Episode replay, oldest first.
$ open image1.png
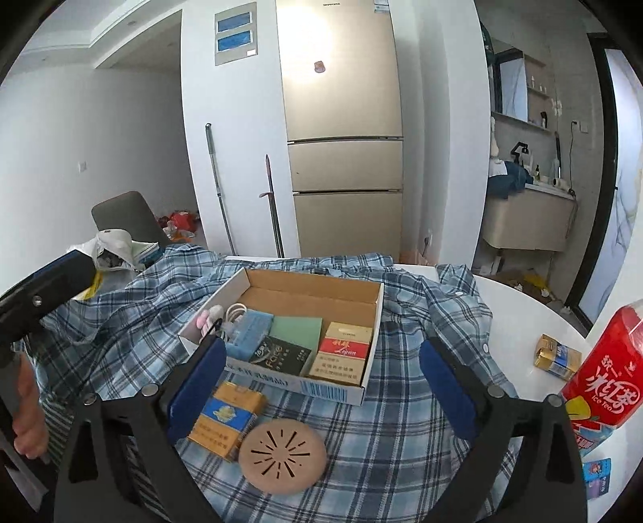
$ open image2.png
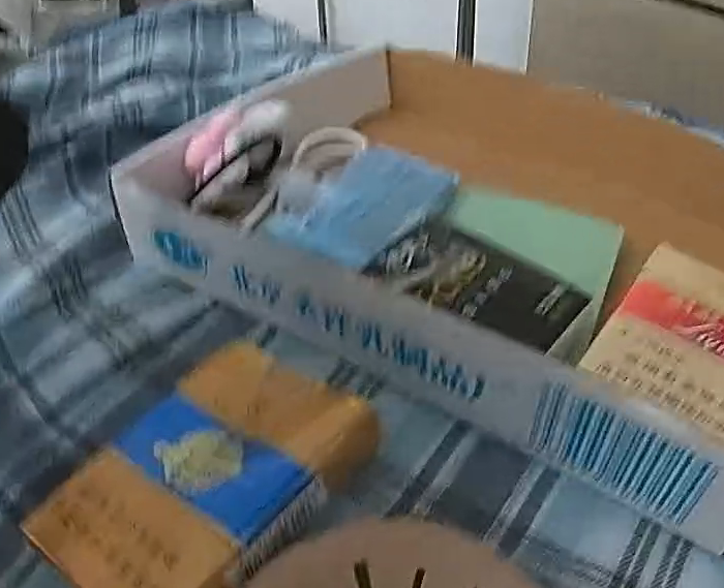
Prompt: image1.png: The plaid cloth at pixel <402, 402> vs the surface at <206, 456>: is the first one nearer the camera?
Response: no

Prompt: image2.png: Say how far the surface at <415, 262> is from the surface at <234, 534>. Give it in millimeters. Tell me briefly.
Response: That's roughly 99 millimeters.

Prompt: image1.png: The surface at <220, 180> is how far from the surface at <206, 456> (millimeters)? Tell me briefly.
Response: Roughly 1820 millimeters.

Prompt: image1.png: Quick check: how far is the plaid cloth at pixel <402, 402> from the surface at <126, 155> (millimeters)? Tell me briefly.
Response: About 3215 millimeters apart.

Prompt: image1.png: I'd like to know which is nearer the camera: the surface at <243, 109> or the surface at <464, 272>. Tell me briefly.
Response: The surface at <464, 272>.

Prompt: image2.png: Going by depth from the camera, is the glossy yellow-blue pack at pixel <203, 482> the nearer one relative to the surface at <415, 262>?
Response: yes

